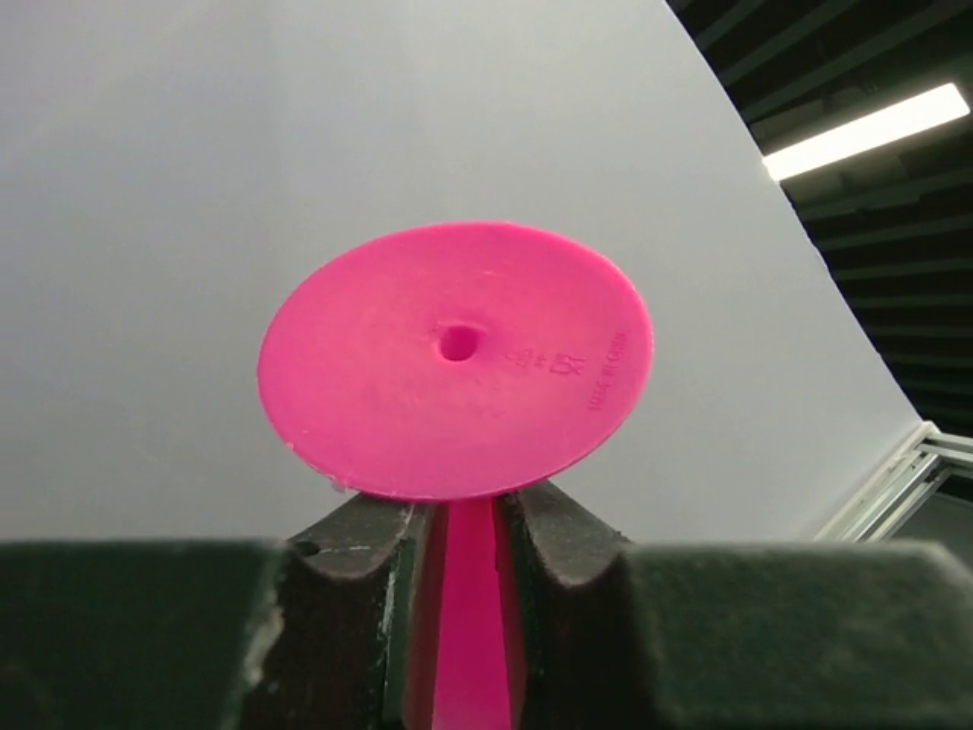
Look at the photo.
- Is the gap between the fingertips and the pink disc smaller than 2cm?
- no
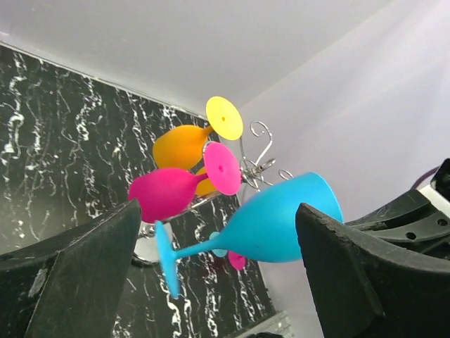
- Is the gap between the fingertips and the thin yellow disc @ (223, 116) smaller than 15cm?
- no
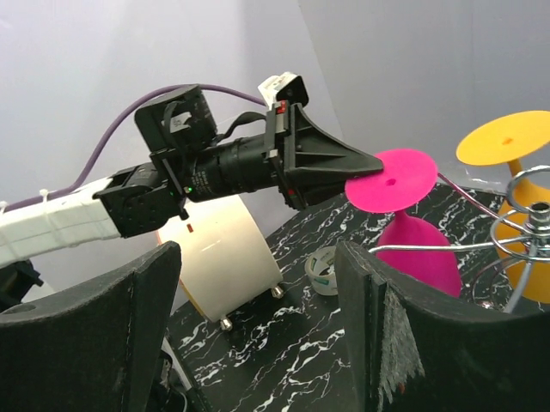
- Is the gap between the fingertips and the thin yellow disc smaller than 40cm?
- yes
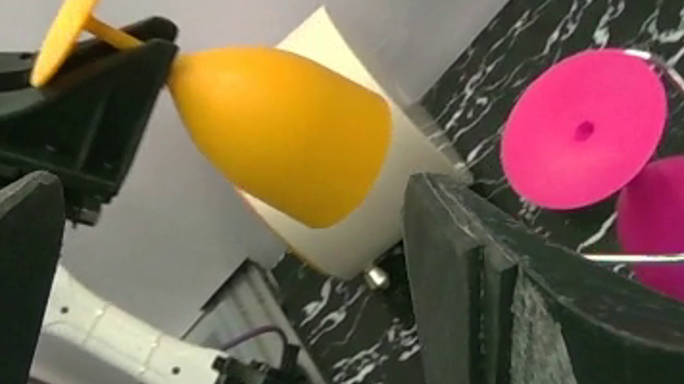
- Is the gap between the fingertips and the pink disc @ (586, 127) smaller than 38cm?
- yes
